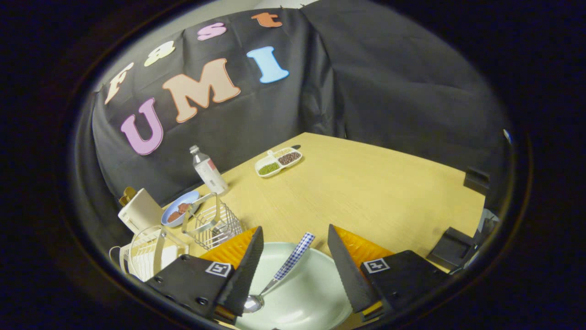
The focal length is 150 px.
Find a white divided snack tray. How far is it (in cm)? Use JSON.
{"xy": [271, 158], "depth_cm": 57.5}
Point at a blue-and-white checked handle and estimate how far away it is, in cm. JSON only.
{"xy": [302, 246], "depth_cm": 15.7}
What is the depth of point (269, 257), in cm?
18.9
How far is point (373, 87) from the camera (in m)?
0.610
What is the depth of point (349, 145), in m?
0.463
